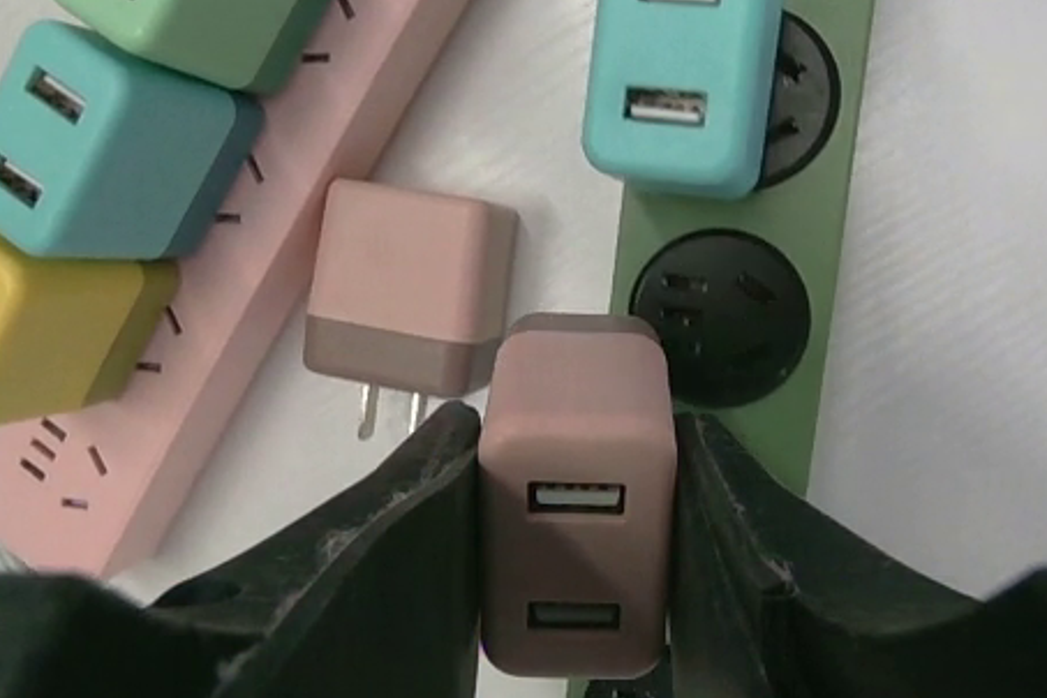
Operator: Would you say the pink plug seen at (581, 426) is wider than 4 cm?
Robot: nope
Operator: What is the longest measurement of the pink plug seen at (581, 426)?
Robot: roughly 5 cm
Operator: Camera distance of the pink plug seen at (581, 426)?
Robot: roughly 11 cm
